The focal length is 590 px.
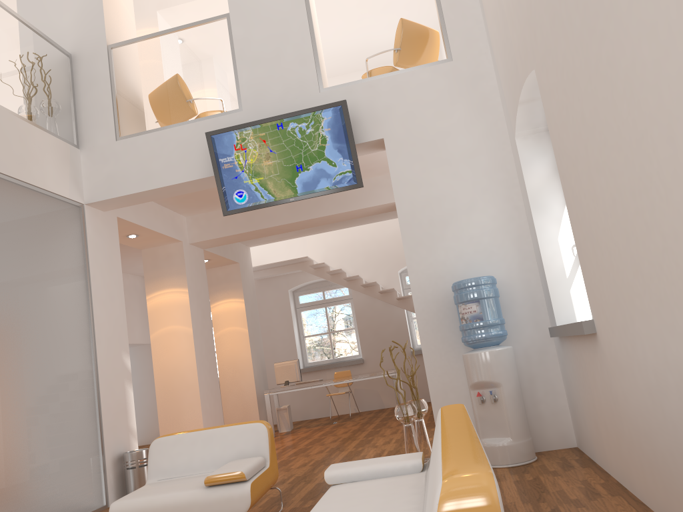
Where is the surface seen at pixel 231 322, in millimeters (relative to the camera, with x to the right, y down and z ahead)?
(-1927, 1159, 10328)

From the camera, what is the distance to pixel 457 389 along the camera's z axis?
16.9 ft

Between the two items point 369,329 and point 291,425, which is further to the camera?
point 369,329

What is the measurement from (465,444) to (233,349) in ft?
28.6

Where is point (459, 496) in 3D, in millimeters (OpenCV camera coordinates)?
(292, 592, 1456)

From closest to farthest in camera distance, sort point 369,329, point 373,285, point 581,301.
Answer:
1. point 581,301
2. point 373,285
3. point 369,329

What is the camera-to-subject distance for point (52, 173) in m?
5.68

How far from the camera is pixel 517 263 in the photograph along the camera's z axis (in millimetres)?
5201

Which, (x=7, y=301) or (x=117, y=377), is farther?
(x=117, y=377)

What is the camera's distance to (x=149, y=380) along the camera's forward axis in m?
12.1

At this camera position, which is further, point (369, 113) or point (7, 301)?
point (369, 113)

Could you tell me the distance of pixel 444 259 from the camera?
5326 mm

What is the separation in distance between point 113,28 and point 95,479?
4.73 metres

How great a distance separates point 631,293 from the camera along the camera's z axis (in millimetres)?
2674

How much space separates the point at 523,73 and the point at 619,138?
6.27ft

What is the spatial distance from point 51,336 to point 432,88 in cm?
415

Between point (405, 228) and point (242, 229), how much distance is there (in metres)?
3.55

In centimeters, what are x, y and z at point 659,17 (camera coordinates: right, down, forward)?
(100, -75, 186)

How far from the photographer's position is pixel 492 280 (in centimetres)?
486

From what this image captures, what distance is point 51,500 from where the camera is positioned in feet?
16.0

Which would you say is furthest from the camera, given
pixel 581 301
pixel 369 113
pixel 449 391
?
pixel 369 113

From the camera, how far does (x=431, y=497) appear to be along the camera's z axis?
1.69 metres

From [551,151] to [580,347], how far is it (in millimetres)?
1794
